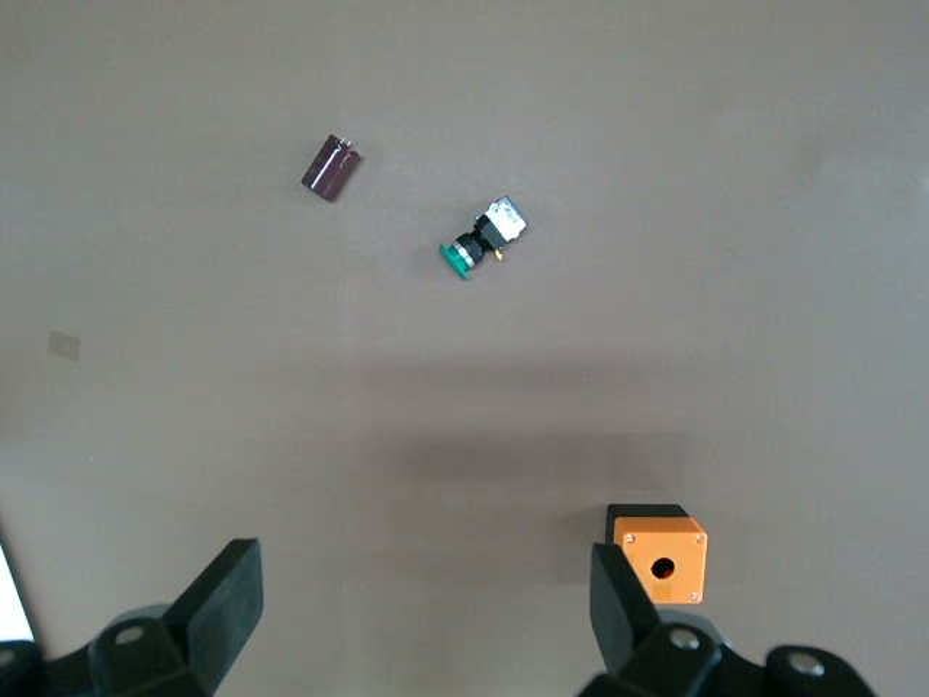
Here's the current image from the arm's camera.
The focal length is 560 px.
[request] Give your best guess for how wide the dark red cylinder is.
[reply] Approximately 3.2 cm.
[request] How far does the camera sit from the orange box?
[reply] Its depth is about 51.2 cm.
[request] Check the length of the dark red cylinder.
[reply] Roughly 5.4 cm.
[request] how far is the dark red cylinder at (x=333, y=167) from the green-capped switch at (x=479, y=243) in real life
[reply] Roughly 14.6 cm.
